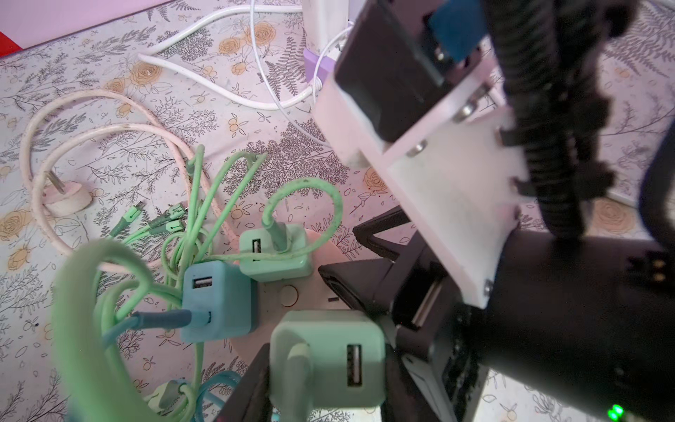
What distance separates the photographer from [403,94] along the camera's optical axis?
0.219 ft

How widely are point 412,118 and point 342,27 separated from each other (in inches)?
8.90

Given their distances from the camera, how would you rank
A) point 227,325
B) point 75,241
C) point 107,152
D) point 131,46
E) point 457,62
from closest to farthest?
point 457,62
point 227,325
point 75,241
point 107,152
point 131,46

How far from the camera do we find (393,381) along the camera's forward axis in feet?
0.237

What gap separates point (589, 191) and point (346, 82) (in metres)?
0.075

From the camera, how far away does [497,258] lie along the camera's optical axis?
0.081 metres

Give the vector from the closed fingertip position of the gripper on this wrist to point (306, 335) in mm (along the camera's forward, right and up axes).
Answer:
(-12, -7, 13)

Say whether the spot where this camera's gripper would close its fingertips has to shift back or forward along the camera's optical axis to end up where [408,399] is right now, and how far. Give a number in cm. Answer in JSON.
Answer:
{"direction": "back", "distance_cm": 2.9}

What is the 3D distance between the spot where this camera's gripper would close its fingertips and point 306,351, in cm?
1.8

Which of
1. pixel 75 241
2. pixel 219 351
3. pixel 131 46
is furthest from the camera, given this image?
pixel 131 46

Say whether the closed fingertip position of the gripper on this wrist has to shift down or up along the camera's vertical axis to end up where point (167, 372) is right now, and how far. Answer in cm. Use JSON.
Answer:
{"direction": "down", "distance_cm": 6.3}

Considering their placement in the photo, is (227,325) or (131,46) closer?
(227,325)

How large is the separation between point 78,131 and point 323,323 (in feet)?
1.183

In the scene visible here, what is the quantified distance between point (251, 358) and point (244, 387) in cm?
10.5

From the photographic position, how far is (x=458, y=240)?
0.077 meters

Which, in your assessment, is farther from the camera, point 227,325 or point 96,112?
point 96,112

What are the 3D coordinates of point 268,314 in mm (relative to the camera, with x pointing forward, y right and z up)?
(164, -42, -61)

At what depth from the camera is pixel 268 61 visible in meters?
0.286

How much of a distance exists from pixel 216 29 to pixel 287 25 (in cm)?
9.3

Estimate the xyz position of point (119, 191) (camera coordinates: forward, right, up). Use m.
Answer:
(0.242, -0.214, 0.027)

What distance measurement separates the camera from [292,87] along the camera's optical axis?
0.271 metres

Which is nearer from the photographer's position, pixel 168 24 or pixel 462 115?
pixel 462 115

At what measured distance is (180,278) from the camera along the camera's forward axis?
0.144 metres

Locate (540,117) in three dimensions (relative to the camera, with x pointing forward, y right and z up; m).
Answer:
(0.058, 0.052, 0.024)

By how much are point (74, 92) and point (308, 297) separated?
1.212 ft

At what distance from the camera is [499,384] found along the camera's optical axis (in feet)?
0.572

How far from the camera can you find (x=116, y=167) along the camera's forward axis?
25.1cm
